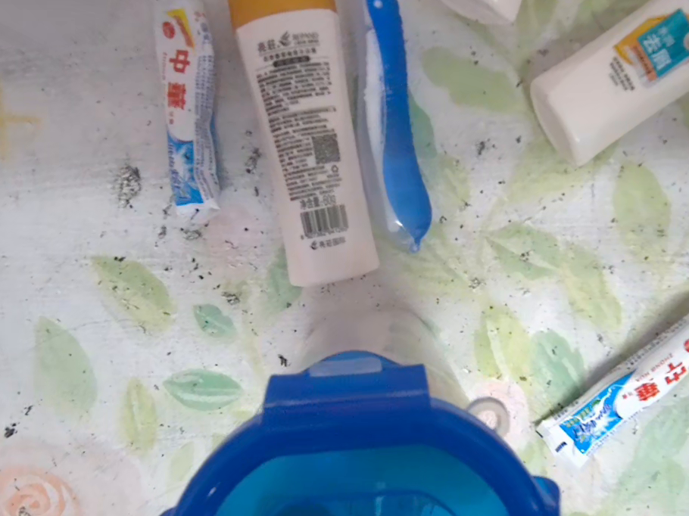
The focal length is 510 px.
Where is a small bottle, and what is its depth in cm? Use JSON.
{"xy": [300, 119], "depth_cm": 20.2}
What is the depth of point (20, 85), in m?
0.22
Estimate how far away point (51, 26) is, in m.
0.22
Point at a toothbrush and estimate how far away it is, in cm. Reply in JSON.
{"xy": [392, 104], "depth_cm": 21.3}
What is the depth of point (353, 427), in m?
0.10
